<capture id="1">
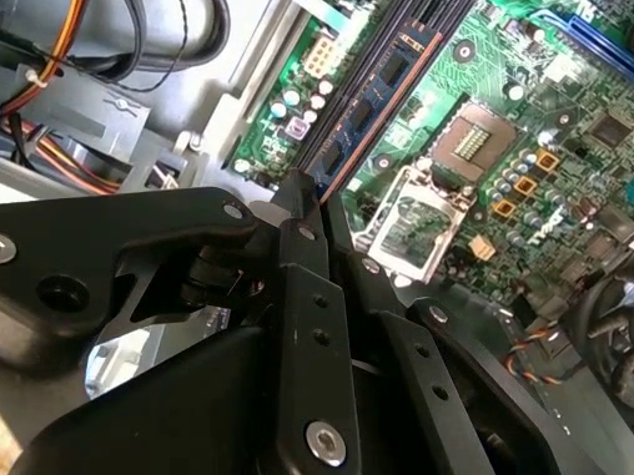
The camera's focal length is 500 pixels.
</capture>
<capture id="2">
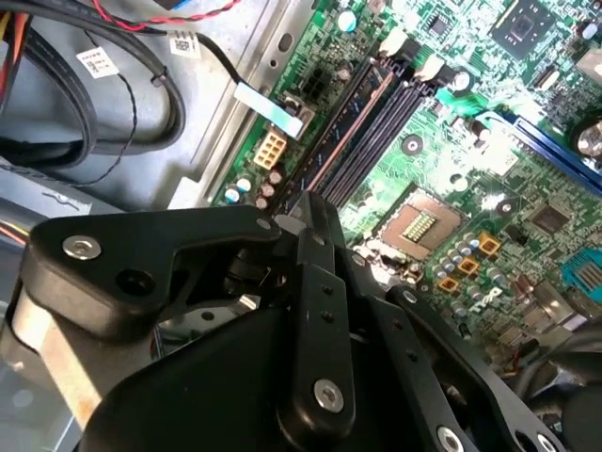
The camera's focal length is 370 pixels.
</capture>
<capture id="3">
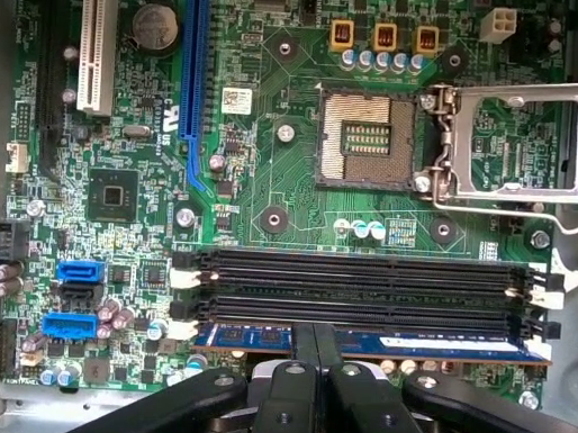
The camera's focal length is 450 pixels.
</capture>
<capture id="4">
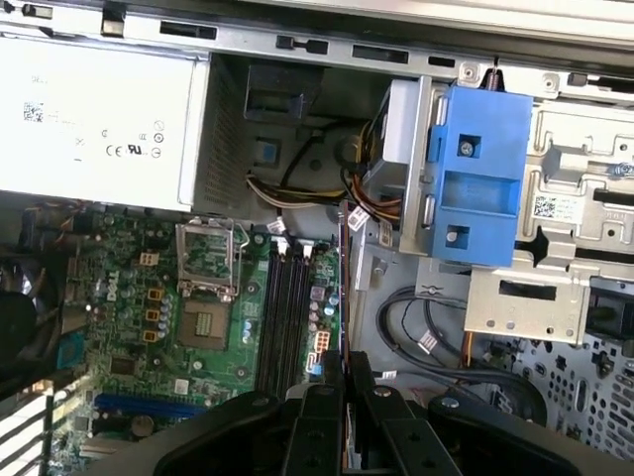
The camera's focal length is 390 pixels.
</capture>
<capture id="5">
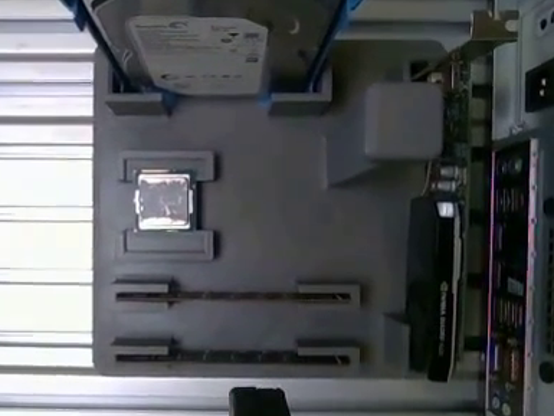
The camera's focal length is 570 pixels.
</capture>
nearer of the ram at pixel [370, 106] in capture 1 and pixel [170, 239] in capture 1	pixel [170, 239] in capture 1
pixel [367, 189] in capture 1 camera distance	31 cm
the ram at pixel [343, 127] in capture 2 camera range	17 cm
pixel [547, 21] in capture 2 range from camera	17 cm
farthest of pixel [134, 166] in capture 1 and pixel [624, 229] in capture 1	pixel [624, 229] in capture 1
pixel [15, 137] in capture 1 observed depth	22 cm
